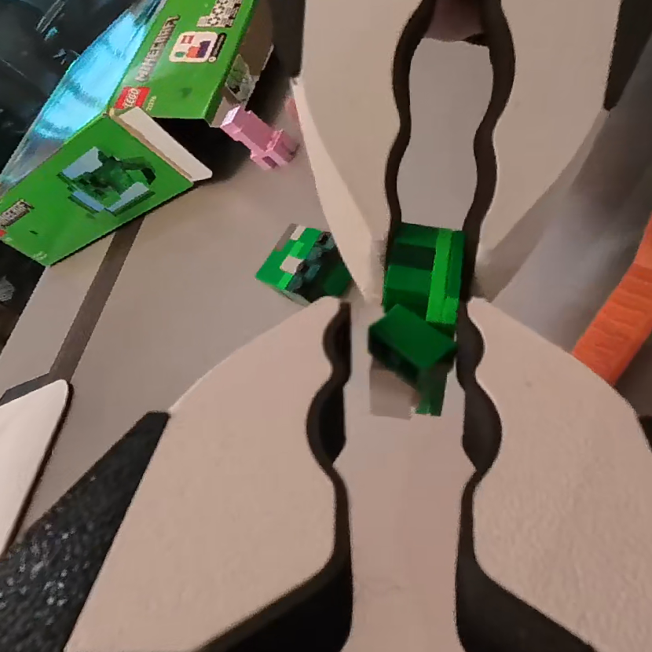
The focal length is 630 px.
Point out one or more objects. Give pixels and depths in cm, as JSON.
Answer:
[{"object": "assembly", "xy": [423, 263], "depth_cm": 14.1}, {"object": "small dark green brick", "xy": [411, 349], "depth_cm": 12.6}, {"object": "orange brick separator", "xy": [651, 275], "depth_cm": 16.9}, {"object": "green set box", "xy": [125, 104], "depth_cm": 44.7}, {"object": "small green build", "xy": [301, 263], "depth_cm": 28.7}]

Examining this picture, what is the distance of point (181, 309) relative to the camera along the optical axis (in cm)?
39.8

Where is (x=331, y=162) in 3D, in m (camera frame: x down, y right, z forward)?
(-0.037, 0.003, 0.146)

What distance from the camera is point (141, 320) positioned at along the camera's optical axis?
1.423ft

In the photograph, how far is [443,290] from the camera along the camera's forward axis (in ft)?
0.44

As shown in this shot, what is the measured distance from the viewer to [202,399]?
100 mm

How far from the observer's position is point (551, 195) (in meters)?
0.14

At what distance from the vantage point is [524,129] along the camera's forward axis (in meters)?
0.14

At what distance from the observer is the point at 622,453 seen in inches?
3.27

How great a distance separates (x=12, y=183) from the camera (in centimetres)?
57.3

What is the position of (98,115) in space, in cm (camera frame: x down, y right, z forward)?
(-14.2, -14.9, 45.6)
